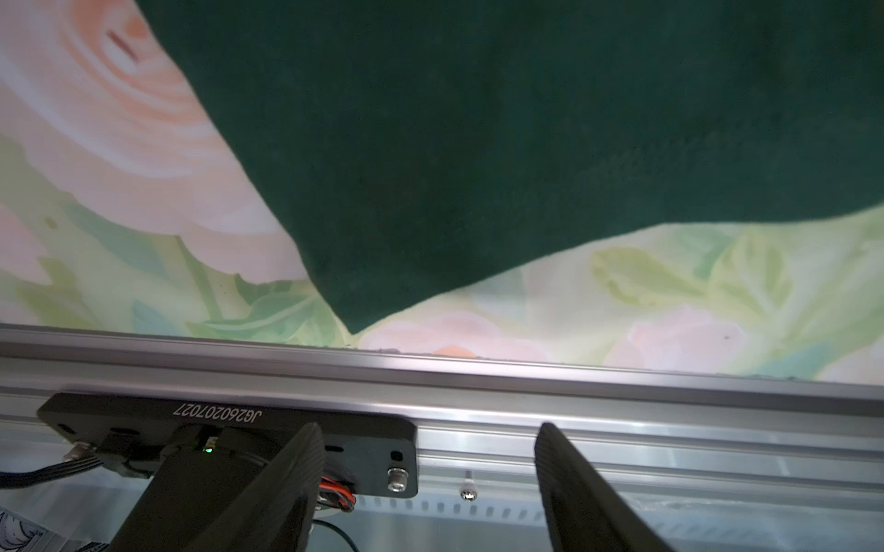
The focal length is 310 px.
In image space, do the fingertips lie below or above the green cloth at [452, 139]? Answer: below
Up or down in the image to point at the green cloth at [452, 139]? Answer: up
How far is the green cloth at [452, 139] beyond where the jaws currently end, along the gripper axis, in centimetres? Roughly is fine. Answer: 2cm
